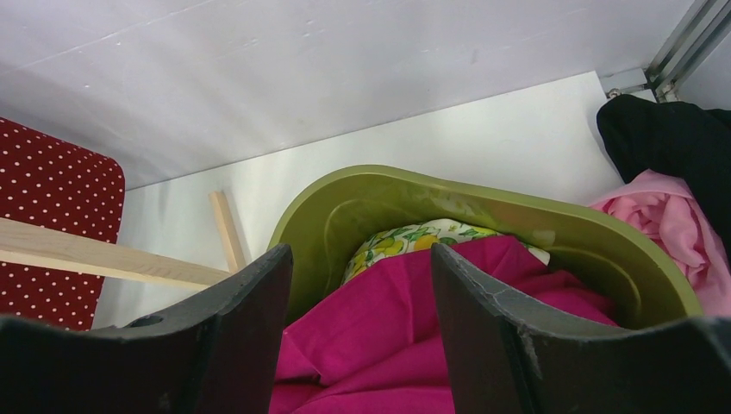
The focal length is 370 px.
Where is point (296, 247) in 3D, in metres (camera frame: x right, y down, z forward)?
(-0.056, 0.032, 0.309)

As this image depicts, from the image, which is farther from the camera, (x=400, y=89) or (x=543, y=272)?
(x=400, y=89)

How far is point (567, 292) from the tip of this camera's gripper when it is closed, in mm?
172

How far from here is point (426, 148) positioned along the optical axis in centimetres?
46.3

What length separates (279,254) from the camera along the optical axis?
12.9 centimetres

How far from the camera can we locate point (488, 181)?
0.430 m

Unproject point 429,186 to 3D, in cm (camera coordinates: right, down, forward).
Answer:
(4.8, -1.6, 26.9)

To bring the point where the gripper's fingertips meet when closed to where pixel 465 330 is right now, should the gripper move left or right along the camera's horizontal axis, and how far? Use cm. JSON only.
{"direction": "right", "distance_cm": 2.9}

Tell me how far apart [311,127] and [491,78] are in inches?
8.82

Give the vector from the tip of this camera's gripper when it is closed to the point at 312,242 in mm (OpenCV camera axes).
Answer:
(-44, 14, 180)

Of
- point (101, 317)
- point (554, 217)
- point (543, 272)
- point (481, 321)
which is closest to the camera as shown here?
point (481, 321)

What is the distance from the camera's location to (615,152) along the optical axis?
0.382 meters

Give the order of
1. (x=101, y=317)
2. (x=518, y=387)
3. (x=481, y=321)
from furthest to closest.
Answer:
1. (x=101, y=317)
2. (x=481, y=321)
3. (x=518, y=387)

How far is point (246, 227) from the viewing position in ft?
1.636

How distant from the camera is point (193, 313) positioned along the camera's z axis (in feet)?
0.259

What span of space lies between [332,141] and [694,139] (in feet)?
1.231

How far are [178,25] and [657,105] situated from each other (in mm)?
434

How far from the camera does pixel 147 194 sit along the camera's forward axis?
0.561m

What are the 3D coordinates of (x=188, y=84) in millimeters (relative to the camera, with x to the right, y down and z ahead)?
(-178, -126, 377)

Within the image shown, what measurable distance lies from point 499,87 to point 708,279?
27.5 centimetres

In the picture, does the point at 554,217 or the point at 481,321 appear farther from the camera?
the point at 554,217

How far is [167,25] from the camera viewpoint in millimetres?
308

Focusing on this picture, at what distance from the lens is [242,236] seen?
0.496m

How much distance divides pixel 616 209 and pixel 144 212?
603mm

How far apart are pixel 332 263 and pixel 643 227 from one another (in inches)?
11.78

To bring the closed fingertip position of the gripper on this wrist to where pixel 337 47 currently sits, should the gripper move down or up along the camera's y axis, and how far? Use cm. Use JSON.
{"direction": "up", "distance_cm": 17.0}

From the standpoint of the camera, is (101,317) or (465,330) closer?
(465,330)
